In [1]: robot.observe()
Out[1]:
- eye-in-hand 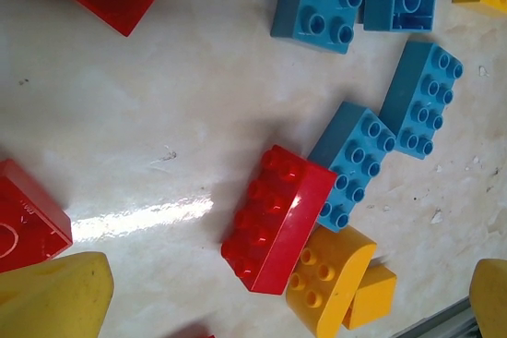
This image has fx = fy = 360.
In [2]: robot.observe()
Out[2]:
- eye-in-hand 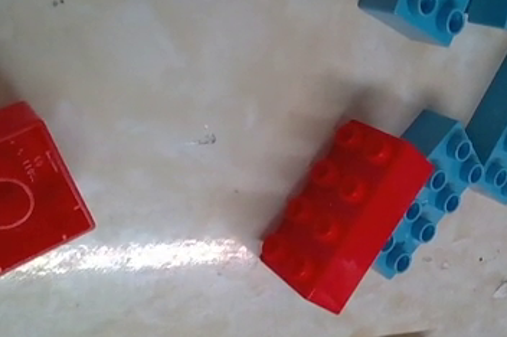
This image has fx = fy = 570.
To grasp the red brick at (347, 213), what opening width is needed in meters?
0.038 m
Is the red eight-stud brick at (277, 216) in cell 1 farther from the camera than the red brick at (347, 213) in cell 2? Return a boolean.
false
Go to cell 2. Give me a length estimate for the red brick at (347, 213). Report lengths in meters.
0.063 m
